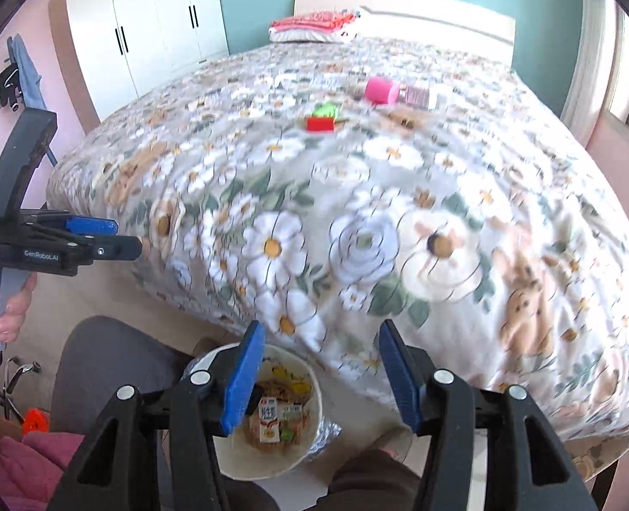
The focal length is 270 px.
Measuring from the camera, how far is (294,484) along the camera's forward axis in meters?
0.485

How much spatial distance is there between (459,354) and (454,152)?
0.282 metres

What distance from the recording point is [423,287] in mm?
206

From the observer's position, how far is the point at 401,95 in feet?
1.566

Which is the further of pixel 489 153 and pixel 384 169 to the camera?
pixel 489 153

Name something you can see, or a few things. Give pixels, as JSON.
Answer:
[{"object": "white wardrobe", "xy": [152, 36]}, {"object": "pillow", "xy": [315, 26]}]

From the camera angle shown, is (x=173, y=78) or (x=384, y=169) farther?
(x=173, y=78)

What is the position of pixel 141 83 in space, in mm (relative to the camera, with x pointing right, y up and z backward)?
(-1465, 1462, -1511)

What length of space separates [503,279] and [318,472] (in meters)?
0.631

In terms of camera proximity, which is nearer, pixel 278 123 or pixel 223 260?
pixel 223 260

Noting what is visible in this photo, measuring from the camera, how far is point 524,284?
19.1 cm

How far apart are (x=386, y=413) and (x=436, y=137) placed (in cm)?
64.0

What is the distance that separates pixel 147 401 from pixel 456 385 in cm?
9.9

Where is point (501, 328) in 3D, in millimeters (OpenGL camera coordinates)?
(162, -62, -180)

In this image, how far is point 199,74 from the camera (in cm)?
102.4

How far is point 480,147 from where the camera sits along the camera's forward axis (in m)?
0.338

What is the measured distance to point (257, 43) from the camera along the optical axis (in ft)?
6.549

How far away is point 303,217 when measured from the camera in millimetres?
256
